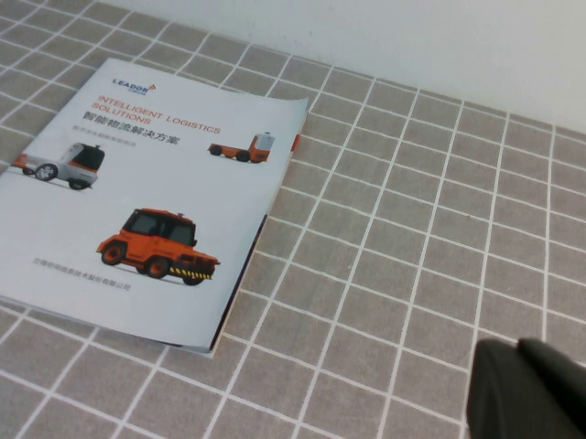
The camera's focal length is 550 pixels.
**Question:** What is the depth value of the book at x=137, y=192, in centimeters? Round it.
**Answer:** 45 cm

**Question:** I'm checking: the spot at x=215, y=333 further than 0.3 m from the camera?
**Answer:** yes

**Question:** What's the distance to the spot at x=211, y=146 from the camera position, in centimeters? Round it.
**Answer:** 50 cm

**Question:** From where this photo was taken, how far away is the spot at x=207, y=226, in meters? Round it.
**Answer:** 0.44 m

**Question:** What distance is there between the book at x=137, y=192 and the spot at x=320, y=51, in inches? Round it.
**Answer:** 11 in

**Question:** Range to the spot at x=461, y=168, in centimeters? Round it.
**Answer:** 53 cm

